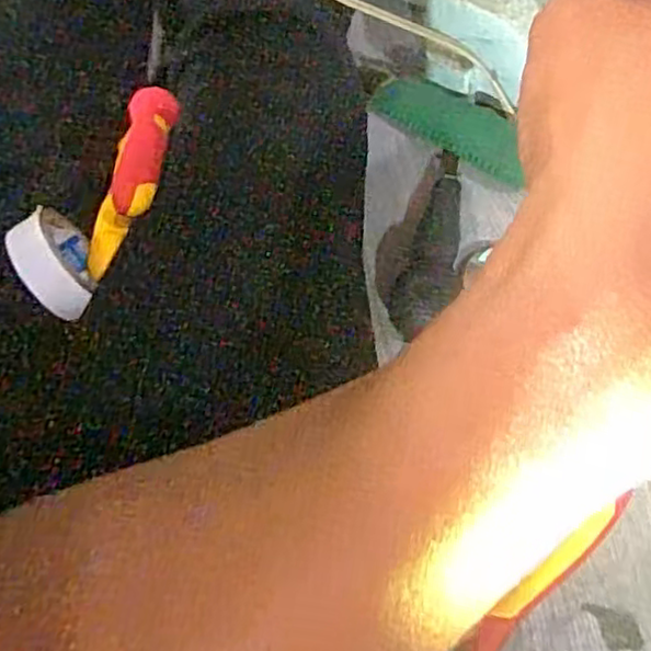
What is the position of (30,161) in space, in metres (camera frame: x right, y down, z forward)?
(-0.150, -0.087, 0.401)

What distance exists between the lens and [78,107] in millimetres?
409

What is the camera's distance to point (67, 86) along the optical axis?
0.404 meters

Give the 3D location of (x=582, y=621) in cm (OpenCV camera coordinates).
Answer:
(12.3, 13.7, 36.2)

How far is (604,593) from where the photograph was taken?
0.362 metres

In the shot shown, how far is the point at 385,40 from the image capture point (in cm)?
46.7

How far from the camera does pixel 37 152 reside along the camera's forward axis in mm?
402

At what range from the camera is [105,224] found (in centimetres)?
38.4

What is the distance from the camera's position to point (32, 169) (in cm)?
40.1

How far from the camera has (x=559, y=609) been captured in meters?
0.365

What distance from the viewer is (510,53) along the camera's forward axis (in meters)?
0.373
